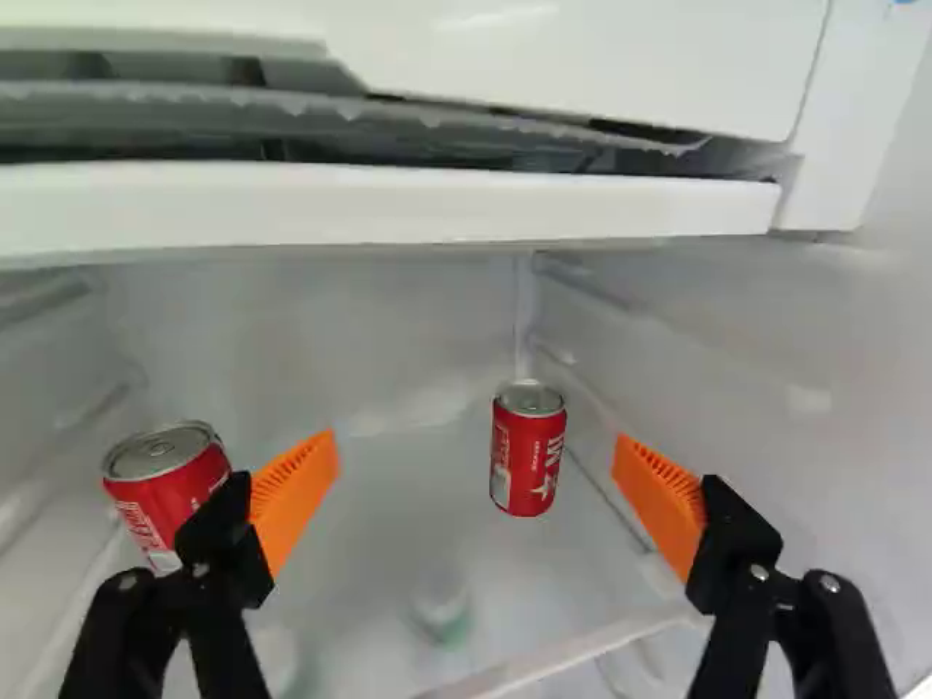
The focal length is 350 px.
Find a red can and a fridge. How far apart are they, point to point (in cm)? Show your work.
Red can: pixel (529, 411), depth ≈ 25.1 cm
Fridge: pixel (296, 219), depth ≈ 7.7 cm
Gap in the image plane ≈ 10.1 cm
Depth gap = 25.1 - 7.7 = 17.4 cm
Straight-line distance = √(gap in the image plane² + depth gap²) = √(10.1² + 17.4²) = 20.1 cm
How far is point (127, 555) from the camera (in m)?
0.25
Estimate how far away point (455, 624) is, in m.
0.24
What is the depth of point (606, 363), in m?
0.28
